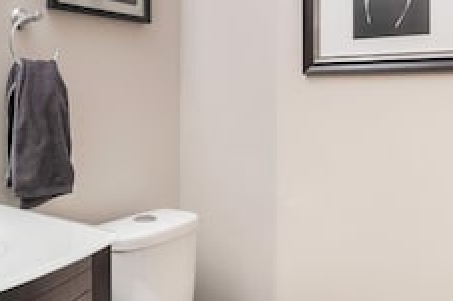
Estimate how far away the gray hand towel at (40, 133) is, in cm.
133.2
